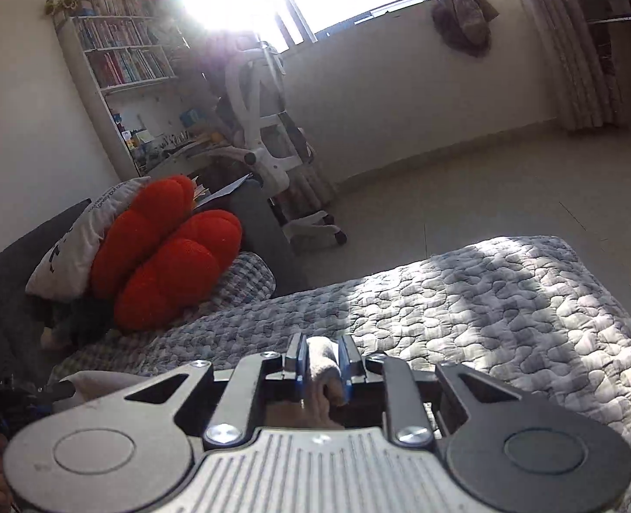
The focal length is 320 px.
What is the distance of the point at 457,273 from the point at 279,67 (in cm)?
132.9

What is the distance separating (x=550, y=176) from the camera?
3.863ft

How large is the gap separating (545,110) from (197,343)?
7.416ft

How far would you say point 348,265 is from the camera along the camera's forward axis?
133.2 centimetres

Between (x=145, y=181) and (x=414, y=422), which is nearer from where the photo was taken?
(x=414, y=422)

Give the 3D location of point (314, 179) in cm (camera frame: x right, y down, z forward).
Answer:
(-0.6, -49.1, 203.4)

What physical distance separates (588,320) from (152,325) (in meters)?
0.677

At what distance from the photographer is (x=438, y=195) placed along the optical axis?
5.039ft

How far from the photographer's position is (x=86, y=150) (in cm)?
116.9

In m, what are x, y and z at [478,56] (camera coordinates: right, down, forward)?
(1.000, -1.243, 1.540)

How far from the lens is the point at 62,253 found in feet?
1.996

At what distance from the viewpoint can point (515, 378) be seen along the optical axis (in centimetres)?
19.0

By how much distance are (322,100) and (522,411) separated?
7.283ft

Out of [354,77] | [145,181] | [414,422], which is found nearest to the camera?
[414,422]

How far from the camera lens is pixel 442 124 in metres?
1.856

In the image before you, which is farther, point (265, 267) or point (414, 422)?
point (265, 267)

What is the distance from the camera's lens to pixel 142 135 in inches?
53.37

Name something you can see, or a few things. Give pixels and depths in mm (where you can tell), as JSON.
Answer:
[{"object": "white office chair", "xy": [268, 117], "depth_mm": 1291}, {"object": "garment", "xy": [321, 357]}, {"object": "white pillow", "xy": [68, 252], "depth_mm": 592}, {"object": "quilt", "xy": [490, 304], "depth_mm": 266}]
